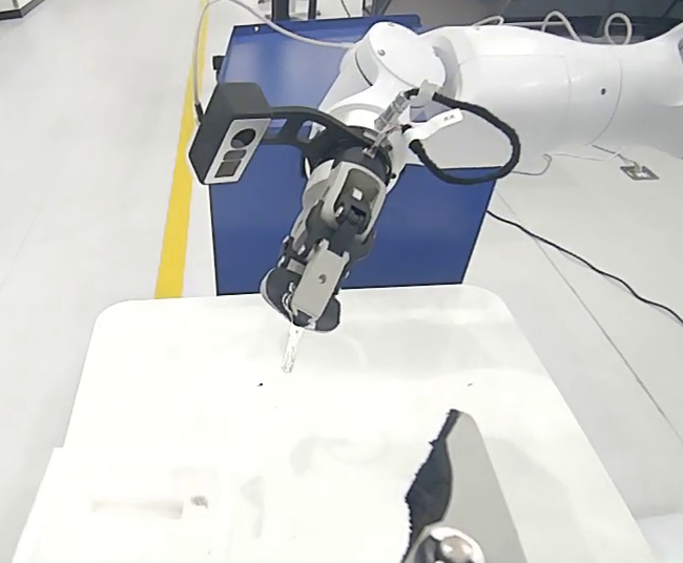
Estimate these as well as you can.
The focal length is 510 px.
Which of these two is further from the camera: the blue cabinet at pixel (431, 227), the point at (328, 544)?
Farther: the blue cabinet at pixel (431, 227)

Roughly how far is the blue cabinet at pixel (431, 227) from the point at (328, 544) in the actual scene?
My estimate is 0.52 m.

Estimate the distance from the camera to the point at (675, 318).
Depth: 1.87 m.

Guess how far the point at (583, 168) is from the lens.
Around 2.67 m.

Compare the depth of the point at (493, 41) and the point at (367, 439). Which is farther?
Farther: the point at (367, 439)

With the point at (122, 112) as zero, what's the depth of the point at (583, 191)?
I'd say -0.49 m.

